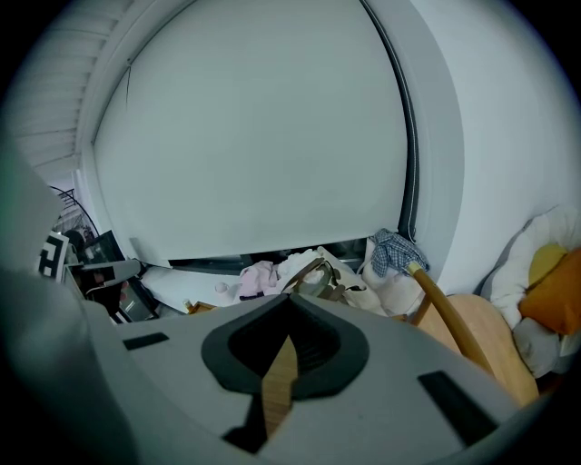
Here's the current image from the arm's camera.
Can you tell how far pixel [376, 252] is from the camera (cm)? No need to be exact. 56 centimetres.
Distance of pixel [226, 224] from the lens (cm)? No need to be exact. 70 centimetres.
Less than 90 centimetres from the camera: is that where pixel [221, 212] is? Yes.
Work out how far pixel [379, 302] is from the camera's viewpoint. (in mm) 481 millimetres.
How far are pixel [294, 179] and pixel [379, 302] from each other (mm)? 637 millimetres.
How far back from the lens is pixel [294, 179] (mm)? 560 millimetres.
